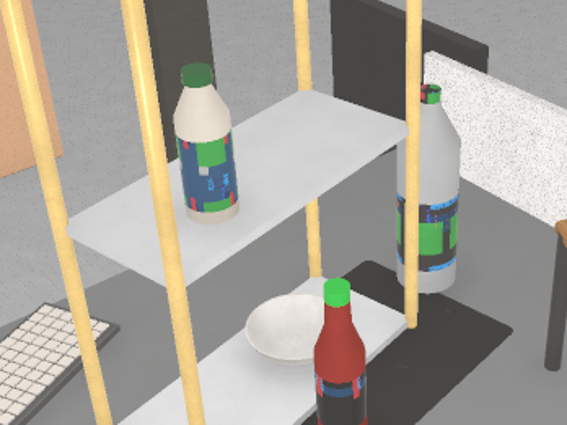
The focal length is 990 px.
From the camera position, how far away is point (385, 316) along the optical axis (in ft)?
4.512

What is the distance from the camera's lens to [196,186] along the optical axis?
102.0 cm

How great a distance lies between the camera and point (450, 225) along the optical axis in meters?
1.377

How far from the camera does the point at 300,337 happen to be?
1.345 m

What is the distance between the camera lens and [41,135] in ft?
3.269

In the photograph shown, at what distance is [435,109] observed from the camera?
1.298 meters
